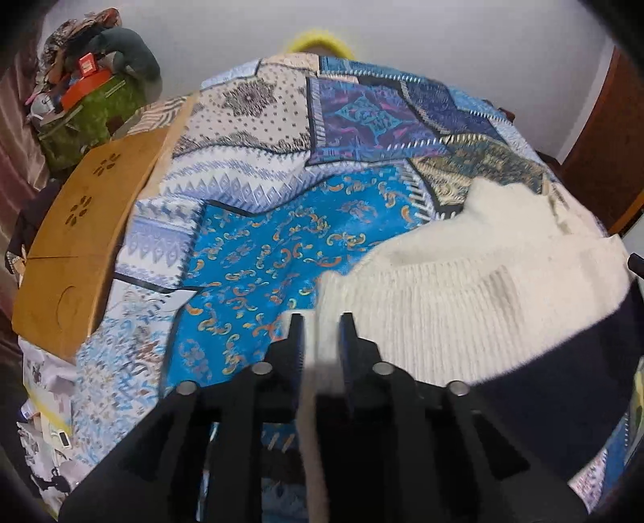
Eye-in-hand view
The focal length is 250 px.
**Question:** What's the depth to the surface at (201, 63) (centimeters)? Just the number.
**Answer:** 84.3

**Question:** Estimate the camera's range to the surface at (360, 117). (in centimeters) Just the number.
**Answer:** 34.3

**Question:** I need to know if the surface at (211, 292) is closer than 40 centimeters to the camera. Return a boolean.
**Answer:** true

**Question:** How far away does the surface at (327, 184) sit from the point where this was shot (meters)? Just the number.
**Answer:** 0.248

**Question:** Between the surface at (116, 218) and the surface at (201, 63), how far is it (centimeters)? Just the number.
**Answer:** 113.3

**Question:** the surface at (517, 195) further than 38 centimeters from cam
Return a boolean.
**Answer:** false

